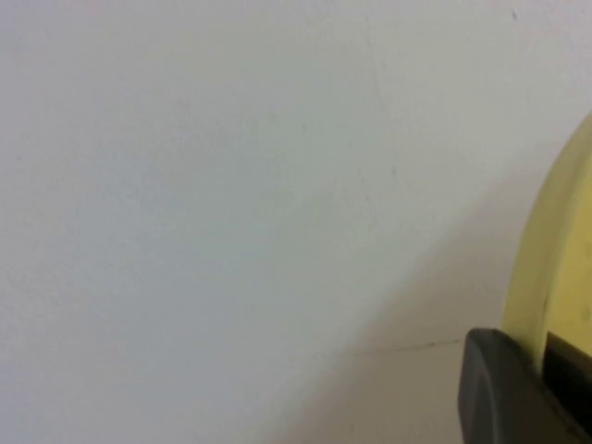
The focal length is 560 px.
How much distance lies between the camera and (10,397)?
22.9cm

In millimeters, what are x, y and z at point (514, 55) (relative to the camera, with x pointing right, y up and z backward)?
(96, 77, -253)

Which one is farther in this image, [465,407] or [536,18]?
[536,18]

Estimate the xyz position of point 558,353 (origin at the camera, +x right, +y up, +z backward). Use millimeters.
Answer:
(46, -23, -101)

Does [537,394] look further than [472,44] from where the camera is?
No

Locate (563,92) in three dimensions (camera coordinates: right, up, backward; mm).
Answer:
(120, 61, -257)

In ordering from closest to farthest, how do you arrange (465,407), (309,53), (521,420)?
1. (521,420)
2. (465,407)
3. (309,53)

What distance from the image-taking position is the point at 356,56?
0.246m

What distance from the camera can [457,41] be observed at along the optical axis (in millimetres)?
249

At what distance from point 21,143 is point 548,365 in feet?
0.690

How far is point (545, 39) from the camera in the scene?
9.99 inches

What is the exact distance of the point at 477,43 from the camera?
0.251 meters

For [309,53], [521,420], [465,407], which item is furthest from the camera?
[309,53]

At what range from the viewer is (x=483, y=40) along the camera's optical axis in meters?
0.251

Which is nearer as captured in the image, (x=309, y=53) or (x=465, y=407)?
(x=465, y=407)

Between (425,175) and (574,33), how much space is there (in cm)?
9.2

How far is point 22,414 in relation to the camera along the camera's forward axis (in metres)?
0.231

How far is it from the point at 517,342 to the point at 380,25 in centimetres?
17.7

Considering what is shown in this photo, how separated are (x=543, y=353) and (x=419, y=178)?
6.28 inches

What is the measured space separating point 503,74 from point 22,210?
214 millimetres

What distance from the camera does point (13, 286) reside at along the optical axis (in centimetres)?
23.1

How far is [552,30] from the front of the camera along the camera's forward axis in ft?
0.833
